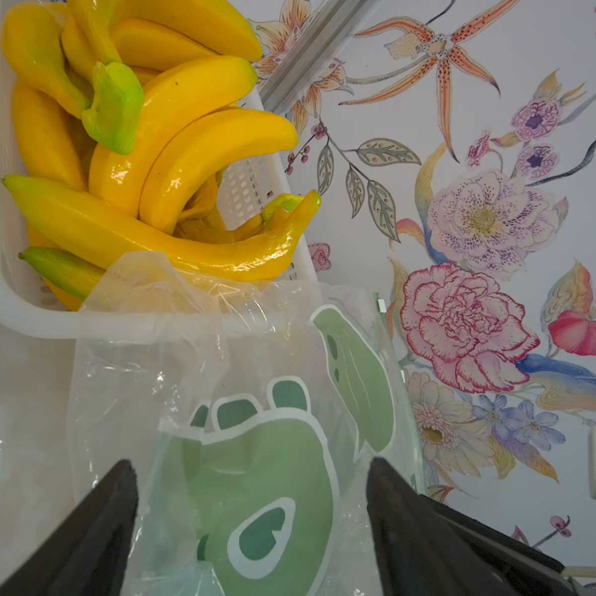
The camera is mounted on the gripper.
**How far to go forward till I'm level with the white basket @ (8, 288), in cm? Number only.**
8.2

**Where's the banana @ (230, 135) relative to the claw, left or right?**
left

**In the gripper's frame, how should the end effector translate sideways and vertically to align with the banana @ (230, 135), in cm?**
1.8 to the left, 7.1 up

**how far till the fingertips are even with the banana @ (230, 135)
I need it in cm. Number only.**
21.3

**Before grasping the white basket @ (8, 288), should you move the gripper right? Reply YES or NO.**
NO

